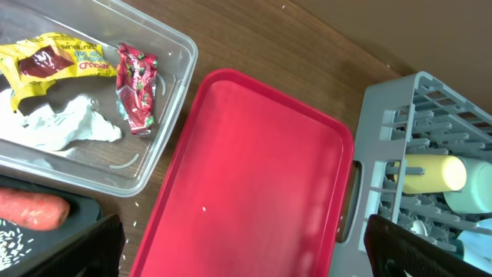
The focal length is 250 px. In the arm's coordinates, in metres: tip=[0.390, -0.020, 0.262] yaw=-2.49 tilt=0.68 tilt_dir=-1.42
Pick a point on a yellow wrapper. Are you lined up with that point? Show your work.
Yellow wrapper: at (51, 57)
Where the gripper would land if it went straight down: (173, 186)
Error right in the picture ≈ -0.140 m
Error up in the picture ≈ 0.143 m
Picture right, in the arm's axes = (cos(yaw), sin(yaw)) = (cos(-2.49), sin(-2.49)) = (-0.795, -0.606)
Picture up, in the arm's axes = (-sin(yaw), cos(yaw)) = (0.606, -0.795)
Move = error right × picture right + error up × picture up = -0.140 × (-0.795, -0.606) + 0.143 × (0.606, -0.795) = (0.198, -0.029) m
New position = tip + move = (0.390, -0.020) + (0.198, -0.029) = (0.588, -0.049) m
Length of the move = √(0.198² + (-0.029)²) = 0.200 m
Lined up (within 0.02 m)? 0.200 ≥ 0.02, so no
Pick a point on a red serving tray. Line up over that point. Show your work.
Red serving tray: at (243, 222)
Where the gripper would land if it went straight down: (173, 186)
Error right in the picture ≈ 0.104 m
Error up in the picture ≈ -0.055 m
Picture right, in the arm's axes = (cos(yaw), sin(yaw)) = (cos(-2.49), sin(-2.49)) = (-0.795, -0.606)
Picture up, in the arm's axes = (-sin(yaw), cos(yaw)) = (0.606, -0.795)
Move = error right × picture right + error up × picture up = 0.104 × (-0.795, -0.606) + (-0.055) × (0.606, -0.795) = (-0.116, -0.019) m
New position = tip + move = (0.390, -0.020) + (-0.116, -0.019) = (0.274, -0.039) m
Length of the move = √((-0.116)² + (-0.019)²) = 0.118 m
Lined up before moving (within 0.02 m)? 0.118 ≥ 0.02, so no
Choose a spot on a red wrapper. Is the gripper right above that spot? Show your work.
Red wrapper: at (137, 66)
Where the gripper would land if it went straight down: (173, 186)
Error right in the picture ≈ -0.056 m
Error up in the picture ≈ 0.159 m
Picture right, in the arm's axes = (cos(yaw), sin(yaw)) = (cos(-2.49), sin(-2.49)) = (-0.795, -0.606)
Picture up, in the arm's axes = (-sin(yaw), cos(yaw)) = (0.606, -0.795)
Move = error right × picture right + error up × picture up = -0.056 × (-0.795, -0.606) + 0.159 × (0.606, -0.795) = (0.141, -0.092) m
New position = tip + move = (0.390, -0.020) + (0.141, -0.092) = (0.531, -0.112) m
Length of the move = √(0.141² + (-0.092)²) = 0.168 m
Lined up (within 0.02 m)? 0.168 ≥ 0.02, so no
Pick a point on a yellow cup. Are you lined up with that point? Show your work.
Yellow cup: at (443, 178)
Where the gripper would land if it went straight down: (173, 186)
Error right in the picture ≈ 0.404 m
Error up in the picture ≈ 0.012 m
Picture right, in the arm's axes = (cos(yaw), sin(yaw)) = (cos(-2.49), sin(-2.49)) = (-0.795, -0.606)
Picture up, in the arm's axes = (-sin(yaw), cos(yaw)) = (0.606, -0.795)
Move = error right × picture right + error up × picture up = 0.404 × (-0.795, -0.606) + 0.012 × (0.606, -0.795) = (-0.314, -0.254) m
New position = tip + move = (0.390, -0.020) + (-0.314, -0.254) = (0.076, -0.274) m
Length of the move = √((-0.314)² + (-0.254)²) = 0.404 m
Lined up (within 0.02 m)? 0.404 ≥ 0.02, so no
